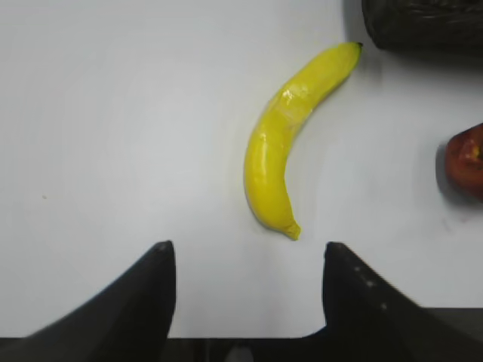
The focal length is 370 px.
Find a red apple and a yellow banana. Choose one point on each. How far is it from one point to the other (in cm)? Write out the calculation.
Red apple: pixel (464, 160), depth: about 30.1 cm
Yellow banana: pixel (290, 136), depth: about 29.3 cm
Offset across the image: about 14.1 cm
Depth offset = 30.1 - 29.3 = 0.8 cm
Distance = sqrt(offset across the image^2 + depth offset^2) = sqrt(14.1^2 + 0.8^2) = 14.1 cm
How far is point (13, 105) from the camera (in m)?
0.31
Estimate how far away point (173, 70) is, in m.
0.33
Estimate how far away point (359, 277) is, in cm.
9.4
